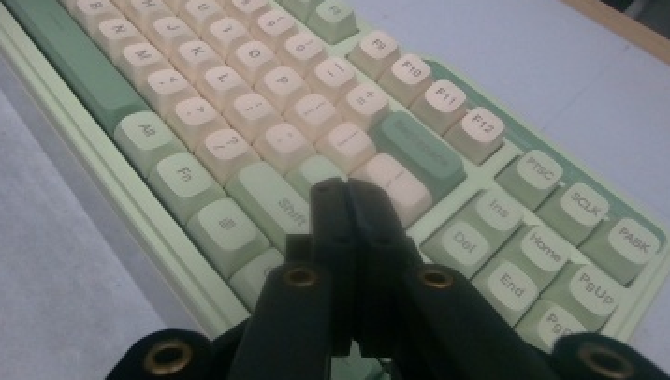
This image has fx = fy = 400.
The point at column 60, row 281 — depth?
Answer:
12.8 cm.
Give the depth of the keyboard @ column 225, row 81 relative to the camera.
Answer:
15.6 cm.
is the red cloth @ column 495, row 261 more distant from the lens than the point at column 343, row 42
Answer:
Not in this picture.
